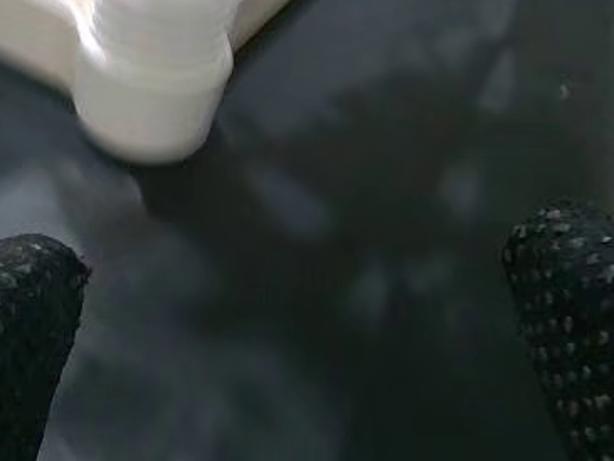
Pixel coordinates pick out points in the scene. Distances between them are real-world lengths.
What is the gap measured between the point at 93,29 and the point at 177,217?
0.072 metres

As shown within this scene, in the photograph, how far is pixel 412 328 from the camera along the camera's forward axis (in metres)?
0.217

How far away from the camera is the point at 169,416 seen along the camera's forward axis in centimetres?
17.1

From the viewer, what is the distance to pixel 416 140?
0.982 feet

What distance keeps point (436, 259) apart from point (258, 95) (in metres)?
0.103

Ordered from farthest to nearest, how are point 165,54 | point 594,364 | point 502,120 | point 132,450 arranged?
point 502,120 > point 165,54 > point 132,450 > point 594,364

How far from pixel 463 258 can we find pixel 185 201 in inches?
3.95

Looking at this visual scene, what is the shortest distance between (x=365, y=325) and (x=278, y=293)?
2.8 cm

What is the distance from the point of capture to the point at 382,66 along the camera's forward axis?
13.44 inches

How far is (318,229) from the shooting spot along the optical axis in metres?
0.237

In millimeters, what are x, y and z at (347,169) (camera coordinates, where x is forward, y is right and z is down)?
(268, 15, -24)

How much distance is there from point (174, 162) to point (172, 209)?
0.080 ft

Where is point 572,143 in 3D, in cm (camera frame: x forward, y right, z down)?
(33.9, 12.7, -4.2)

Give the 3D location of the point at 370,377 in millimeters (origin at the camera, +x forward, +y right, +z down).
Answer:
(199, 18, 42)

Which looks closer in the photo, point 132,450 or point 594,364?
point 594,364

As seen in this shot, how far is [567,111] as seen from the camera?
363 mm

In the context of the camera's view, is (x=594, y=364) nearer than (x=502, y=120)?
Yes

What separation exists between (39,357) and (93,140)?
0.545 ft

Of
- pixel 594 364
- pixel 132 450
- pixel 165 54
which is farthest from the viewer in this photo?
pixel 165 54

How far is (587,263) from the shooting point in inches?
3.43

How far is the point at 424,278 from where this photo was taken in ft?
0.774

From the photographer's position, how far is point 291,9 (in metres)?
0.357
